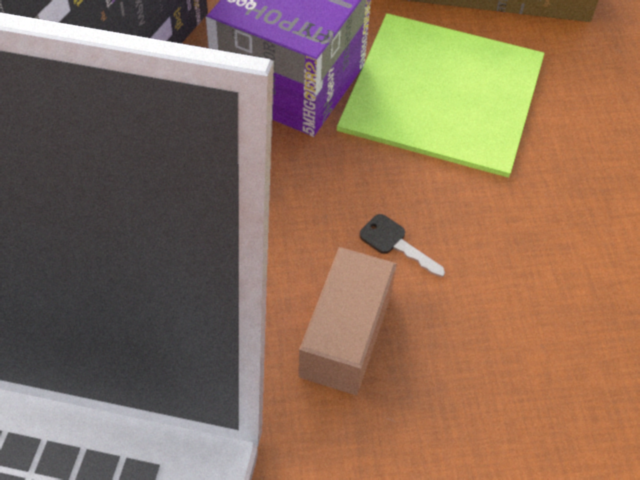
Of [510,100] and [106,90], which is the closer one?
[106,90]

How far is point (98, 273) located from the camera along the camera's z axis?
36.8cm

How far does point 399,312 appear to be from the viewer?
0.492 metres

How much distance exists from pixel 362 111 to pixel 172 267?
243 mm

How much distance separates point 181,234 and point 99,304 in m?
0.063

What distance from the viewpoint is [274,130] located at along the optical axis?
1.844 feet

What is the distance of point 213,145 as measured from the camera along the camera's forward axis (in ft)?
1.009

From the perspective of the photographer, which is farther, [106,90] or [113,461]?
[113,461]

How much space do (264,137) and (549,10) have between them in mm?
381

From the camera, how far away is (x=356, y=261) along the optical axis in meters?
0.471

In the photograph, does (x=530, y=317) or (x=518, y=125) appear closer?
(x=530, y=317)

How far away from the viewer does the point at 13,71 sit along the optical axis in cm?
30.2

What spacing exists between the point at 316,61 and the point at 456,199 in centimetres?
11.2

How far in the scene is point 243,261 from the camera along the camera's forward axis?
346 millimetres

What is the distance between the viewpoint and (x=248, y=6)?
1.736 ft

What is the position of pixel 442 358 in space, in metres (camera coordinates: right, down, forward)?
(0.062, 0.060, 0.477)

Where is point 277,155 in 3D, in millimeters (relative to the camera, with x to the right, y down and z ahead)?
(-25, -50, 551)

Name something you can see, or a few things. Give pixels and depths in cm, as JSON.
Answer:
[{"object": "key", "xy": [393, 239], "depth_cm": 51.5}, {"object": "block", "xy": [346, 321], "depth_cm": 45.1}]
